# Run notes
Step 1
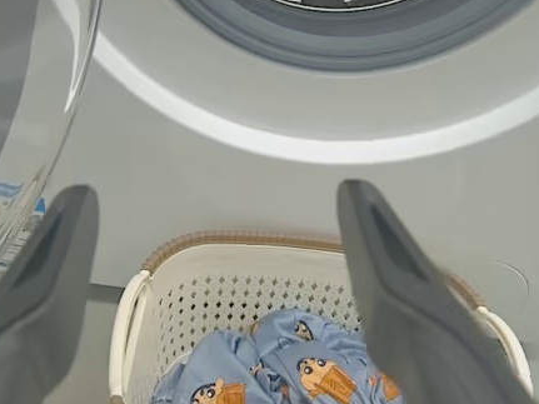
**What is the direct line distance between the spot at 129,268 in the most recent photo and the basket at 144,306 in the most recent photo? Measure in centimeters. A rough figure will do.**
12

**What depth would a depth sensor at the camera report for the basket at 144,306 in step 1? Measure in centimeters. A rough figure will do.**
48

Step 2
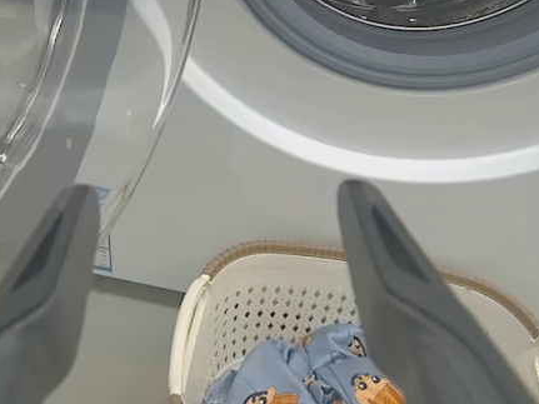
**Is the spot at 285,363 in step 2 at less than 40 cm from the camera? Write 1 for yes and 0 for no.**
0

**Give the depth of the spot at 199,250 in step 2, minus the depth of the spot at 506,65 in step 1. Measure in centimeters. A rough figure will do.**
12

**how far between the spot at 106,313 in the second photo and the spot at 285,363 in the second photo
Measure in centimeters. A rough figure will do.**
19

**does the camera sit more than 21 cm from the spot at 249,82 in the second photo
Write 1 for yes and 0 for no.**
1

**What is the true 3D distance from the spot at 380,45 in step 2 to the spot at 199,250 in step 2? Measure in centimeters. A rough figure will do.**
26

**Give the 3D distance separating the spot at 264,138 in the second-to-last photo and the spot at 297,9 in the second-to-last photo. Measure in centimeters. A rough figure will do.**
11

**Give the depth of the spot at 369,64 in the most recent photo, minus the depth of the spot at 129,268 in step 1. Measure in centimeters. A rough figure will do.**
-12

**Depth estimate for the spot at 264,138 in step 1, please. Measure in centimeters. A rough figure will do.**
50

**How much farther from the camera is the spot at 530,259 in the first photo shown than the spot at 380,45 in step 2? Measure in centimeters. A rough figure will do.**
10

